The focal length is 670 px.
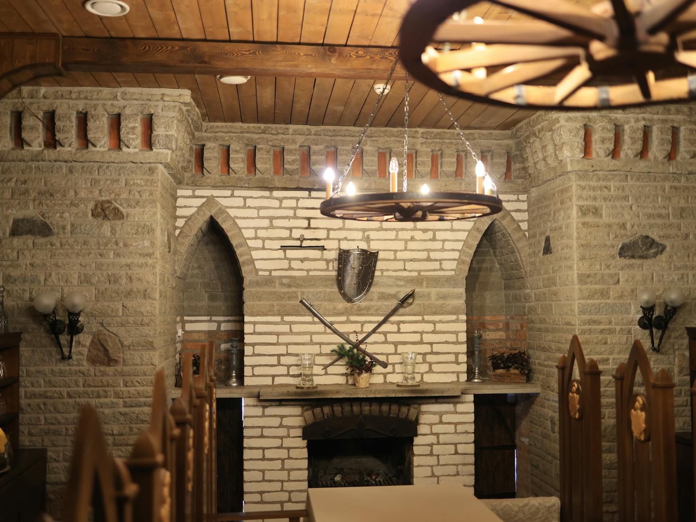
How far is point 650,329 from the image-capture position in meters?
4.65

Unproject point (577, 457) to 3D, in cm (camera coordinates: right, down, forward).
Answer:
(102, 88, 298)

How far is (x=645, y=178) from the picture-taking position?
4795mm

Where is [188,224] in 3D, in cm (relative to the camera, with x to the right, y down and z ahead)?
(-125, -29, 524)

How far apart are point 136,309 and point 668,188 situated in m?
3.83

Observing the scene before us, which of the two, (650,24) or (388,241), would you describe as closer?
(650,24)

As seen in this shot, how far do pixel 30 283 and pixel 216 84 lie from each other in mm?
1801

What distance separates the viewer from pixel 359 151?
533cm

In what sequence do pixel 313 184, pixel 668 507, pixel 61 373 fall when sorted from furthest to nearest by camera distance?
pixel 313 184, pixel 61 373, pixel 668 507

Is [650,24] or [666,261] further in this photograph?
[666,261]

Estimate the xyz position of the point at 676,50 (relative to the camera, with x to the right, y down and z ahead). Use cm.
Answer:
(67, -43, 137)

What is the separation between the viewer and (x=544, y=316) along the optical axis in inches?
203

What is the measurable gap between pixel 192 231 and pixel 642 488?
373cm

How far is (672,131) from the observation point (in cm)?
482

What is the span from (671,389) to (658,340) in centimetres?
252

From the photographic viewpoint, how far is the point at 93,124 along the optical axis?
4502 millimetres

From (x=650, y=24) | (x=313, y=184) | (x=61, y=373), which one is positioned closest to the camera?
(x=650, y=24)

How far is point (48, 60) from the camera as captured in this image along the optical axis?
3.61 m

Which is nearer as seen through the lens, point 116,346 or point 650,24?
point 650,24

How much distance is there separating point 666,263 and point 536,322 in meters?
1.06

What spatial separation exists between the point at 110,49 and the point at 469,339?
3.66m

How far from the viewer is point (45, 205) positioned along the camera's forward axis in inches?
178

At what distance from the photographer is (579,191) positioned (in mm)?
4707
